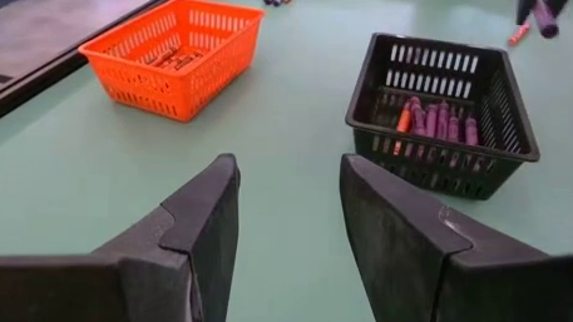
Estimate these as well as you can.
Advance the TCP 60 cm along its approach direction: would it remain short of the orange bin at column 168, row 58? Return JSON. -> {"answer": false}
How far is the black bin at column 439, row 70 from the end effector fingertips? Answer in centimetres. Return JSON. -> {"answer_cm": 33.0}
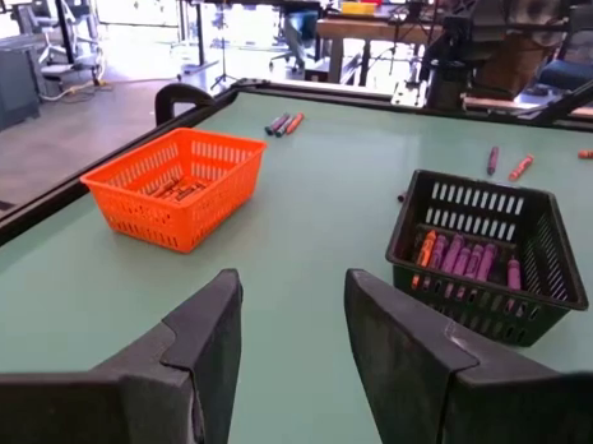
Advance the TCP 21 cm along its approach direction: would it remain short of the orange bin at column 213, row 157? Return JSON. -> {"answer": true}
How far is the black bin at column 501, row 214 from the end effector fingertips? Answer in centimetres. Return JSON. -> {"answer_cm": 34.3}
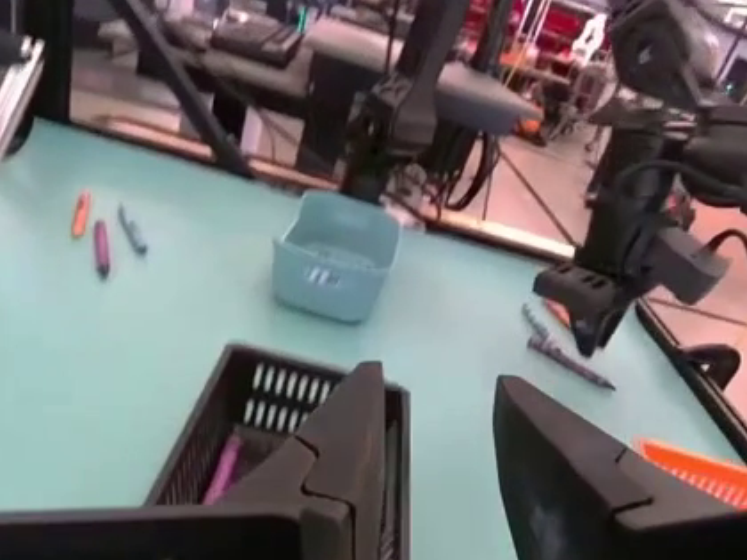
How far is the orange bin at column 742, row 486 from the end effector fingertips? Answer in centimetres. Return JSON. -> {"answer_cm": 35.9}
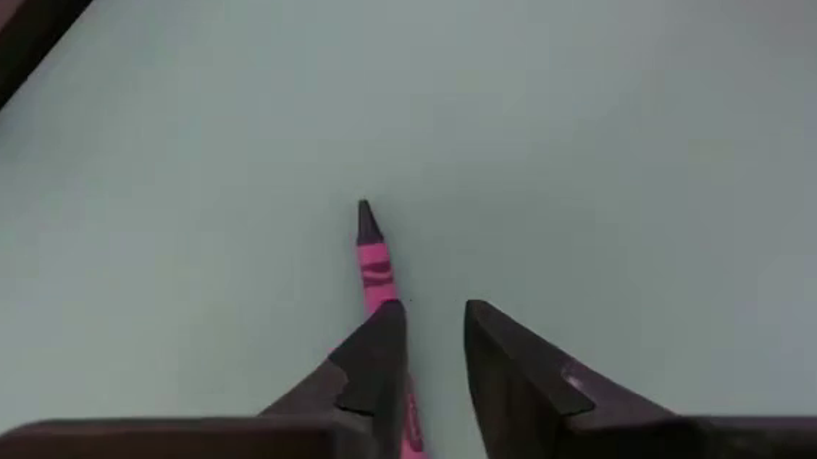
How far is the purple crayon from the end effector fingertips? Answer in centimetres. Return JSON. -> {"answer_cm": 3.8}
